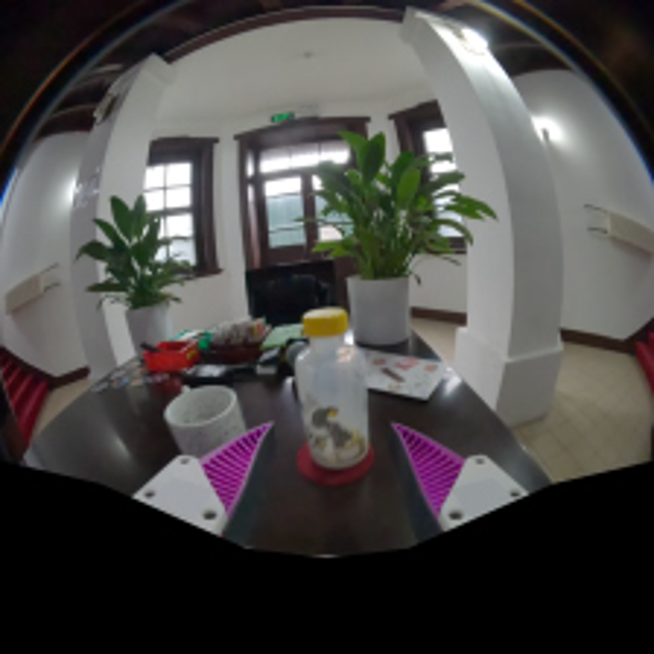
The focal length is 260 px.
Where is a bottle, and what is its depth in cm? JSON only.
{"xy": [331, 375], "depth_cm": 21.7}
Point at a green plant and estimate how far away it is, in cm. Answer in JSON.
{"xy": [135, 272], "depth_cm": 56.0}
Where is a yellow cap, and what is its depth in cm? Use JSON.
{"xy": [319, 322], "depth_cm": 21.5}
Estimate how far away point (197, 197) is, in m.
3.00
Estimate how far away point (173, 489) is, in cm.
6.7
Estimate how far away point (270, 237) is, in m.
3.55
